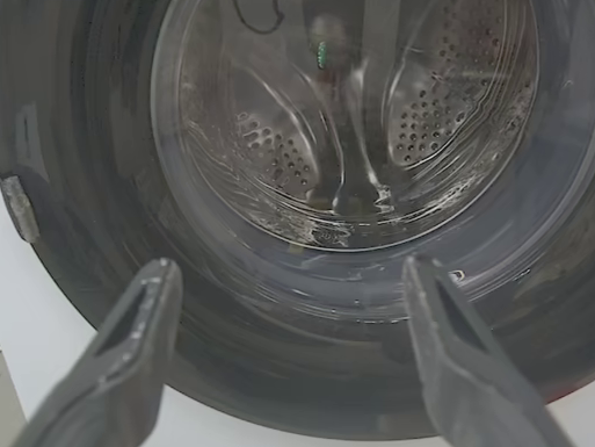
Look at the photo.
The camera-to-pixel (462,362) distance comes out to 7.8 cm.
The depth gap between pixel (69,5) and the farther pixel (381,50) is 8.0 cm.
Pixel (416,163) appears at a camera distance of 46.5 cm.
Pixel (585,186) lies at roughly 39.8 cm from the camera.
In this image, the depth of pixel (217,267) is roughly 44.6 cm.
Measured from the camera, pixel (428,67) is 42.6 cm away.
